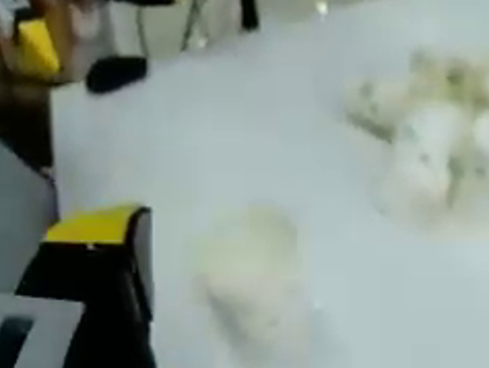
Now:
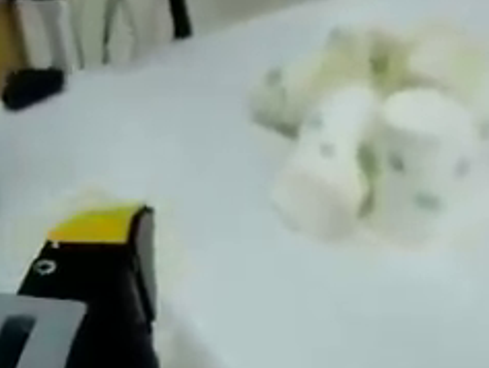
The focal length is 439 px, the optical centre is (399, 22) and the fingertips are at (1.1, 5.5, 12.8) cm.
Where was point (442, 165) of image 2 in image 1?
out of view
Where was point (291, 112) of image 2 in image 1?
[384, 119]
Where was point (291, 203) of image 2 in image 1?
[391, 199]
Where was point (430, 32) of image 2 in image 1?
out of view
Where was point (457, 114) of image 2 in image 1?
out of view
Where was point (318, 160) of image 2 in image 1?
[418, 167]
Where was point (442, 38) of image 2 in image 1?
out of view
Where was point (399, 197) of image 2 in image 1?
[478, 197]
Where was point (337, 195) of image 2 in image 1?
[431, 195]
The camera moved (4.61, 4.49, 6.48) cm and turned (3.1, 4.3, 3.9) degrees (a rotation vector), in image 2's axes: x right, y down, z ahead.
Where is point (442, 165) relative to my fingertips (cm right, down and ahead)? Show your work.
Same point in image 1: out of view, so can't triangulate
Estimated depth ≈ 22.7 cm
Right of the camera ≈ 2.3 cm
Down from the camera ≈ 7.7 cm
From the fingertips = (right, down, depth) - fingertips = (2.3, 7.7, 22.7) - (1.1, 5.5, 12.8) = (1.2, 2.2, 9.9) cm
Would the fingertips close on that exact spot? no
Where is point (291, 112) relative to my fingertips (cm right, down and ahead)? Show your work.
Same point in image 1: (384, 119)
Lens distortion: small
Corrected for the turn = (384, 119) rotated by (-3.1, -4.3, -3.9) degrees = (358, 147)
Disparity in x = 358 - 291 = 67 px
Pixels from centre = 358 - 399 = -41 px
Depth = (focal length * move right - pixels from centre * move ahead) / disparity = (439 * 4.61 - (-41) * 6.48) / 67 = (2023.79 - (-265.68)) / 67 = 2289.47 / 67 = 34.2 cm
Right of the camera ≈ -8.7 cm
Down from the camera ≈ 7.3 cm
From the fingertips = (right, down, depth) - fingertips = (-8.7, 7.3, 34.2) - (1.1, 5.5, 12.8) = (-9.8, 1.8, 21.4) cm
Would the fingertips close on that exact spot? no
